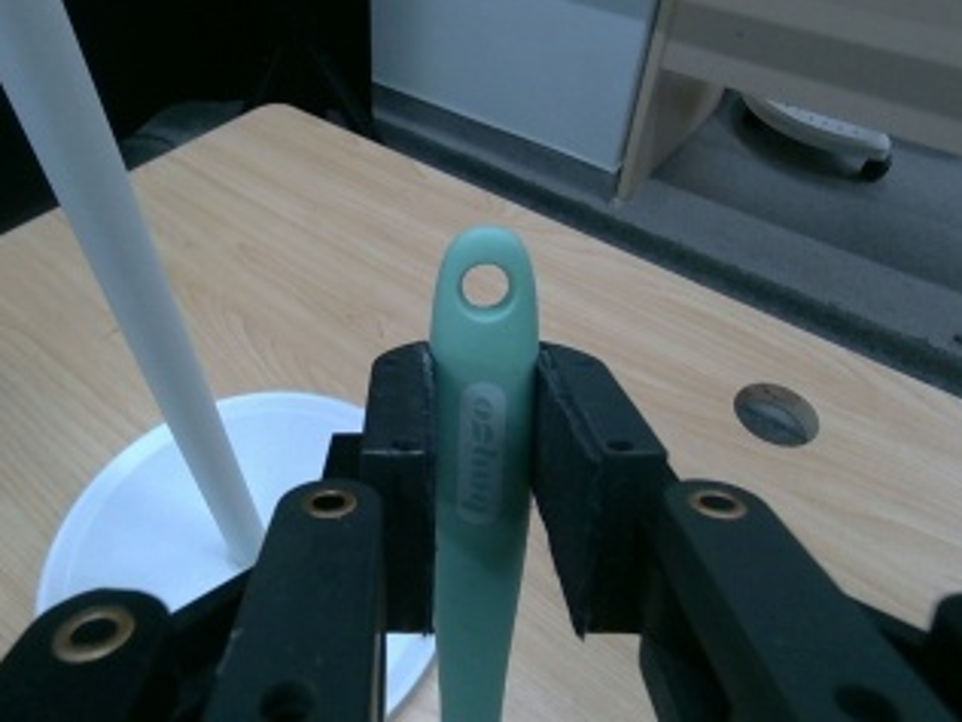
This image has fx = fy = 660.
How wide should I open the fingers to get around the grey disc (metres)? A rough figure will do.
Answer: 0.05
